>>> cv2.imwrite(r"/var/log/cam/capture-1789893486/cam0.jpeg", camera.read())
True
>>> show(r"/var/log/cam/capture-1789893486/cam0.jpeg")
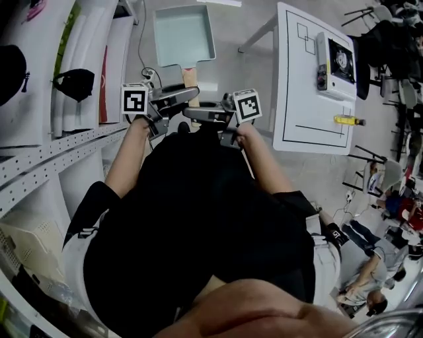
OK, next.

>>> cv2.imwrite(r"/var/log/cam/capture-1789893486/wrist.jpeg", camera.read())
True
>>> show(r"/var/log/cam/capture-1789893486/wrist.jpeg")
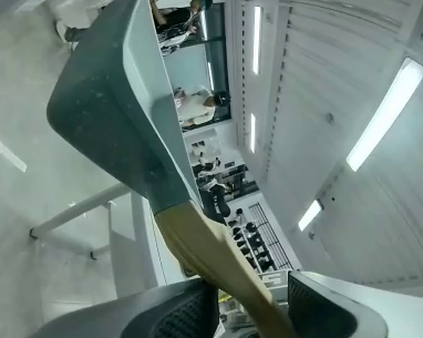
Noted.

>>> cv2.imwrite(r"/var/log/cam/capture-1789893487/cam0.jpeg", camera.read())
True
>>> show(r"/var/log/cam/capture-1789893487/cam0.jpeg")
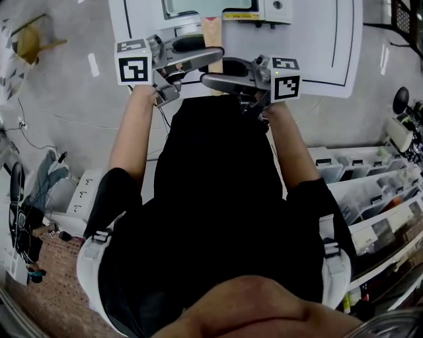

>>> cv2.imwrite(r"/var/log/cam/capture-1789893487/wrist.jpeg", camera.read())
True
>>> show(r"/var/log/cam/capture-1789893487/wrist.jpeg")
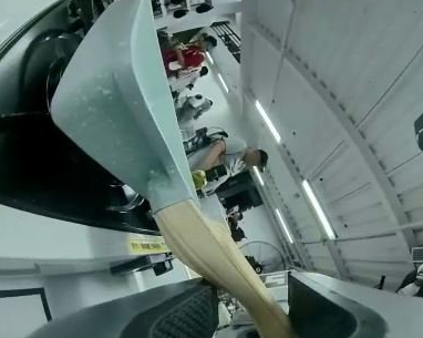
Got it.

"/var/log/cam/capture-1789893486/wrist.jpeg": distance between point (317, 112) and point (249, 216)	3.04 m
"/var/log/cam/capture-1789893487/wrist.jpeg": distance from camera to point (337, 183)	2.26 m
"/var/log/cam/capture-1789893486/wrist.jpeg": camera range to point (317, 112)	2.26 m
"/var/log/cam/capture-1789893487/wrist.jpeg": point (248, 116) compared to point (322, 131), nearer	Point (322, 131)
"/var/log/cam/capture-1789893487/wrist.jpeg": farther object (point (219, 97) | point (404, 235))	Point (219, 97)
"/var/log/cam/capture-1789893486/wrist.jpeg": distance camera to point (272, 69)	2.93 m
